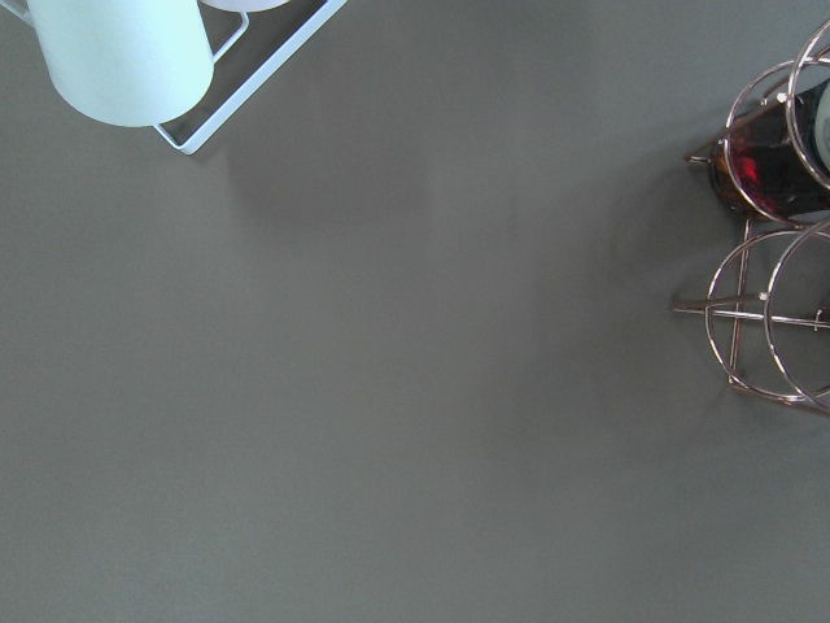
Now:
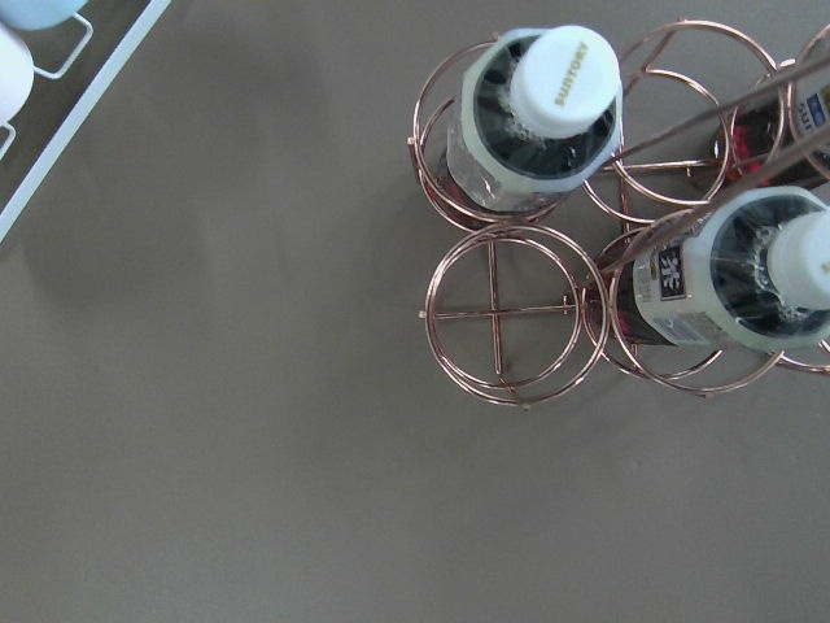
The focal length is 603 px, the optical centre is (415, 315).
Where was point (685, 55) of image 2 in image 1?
out of view
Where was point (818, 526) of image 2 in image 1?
out of view
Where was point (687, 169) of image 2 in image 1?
out of view
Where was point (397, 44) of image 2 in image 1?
out of view
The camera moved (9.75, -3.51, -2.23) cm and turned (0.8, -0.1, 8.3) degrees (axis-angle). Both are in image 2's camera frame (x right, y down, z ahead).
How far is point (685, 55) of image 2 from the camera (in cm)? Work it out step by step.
In image 1: out of view, so can't triangulate
Depth ≈ 38.1 cm
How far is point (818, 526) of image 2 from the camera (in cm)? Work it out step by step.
In image 1: out of view, so can't triangulate
Depth ≈ 37.6 cm
